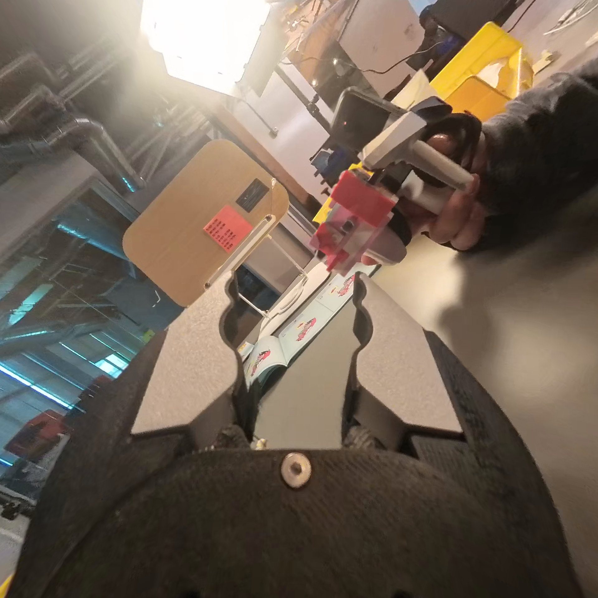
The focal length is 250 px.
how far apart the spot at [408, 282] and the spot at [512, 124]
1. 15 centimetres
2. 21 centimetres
1

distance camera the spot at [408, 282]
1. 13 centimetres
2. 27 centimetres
2

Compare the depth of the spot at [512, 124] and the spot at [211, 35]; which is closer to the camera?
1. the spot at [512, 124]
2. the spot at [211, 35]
1

